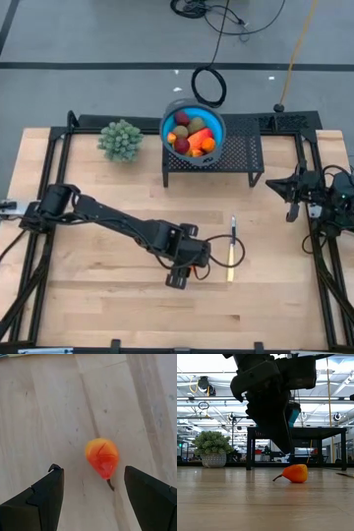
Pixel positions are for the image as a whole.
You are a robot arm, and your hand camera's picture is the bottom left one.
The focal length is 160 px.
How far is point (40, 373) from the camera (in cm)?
15.6
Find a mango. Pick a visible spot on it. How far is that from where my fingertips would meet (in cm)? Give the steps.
Where the fingertips would meet: at (93, 471), depth ≈ 11.0 cm
Mango: at (102, 456), depth ≈ 12.5 cm
Ahead = object depth − fingertip depth = 12.5 − 11.0 = 1.5 cm
Right of the fingertips ≈ 0.9 cm
Down from the fingertips ≈ -0.9 cm
Distance = √(ahead² + right² + down²) = √(1.5² + 0.9² + (-0.9)²) = 2.0 cm
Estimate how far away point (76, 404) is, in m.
0.15
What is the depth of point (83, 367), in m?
0.15
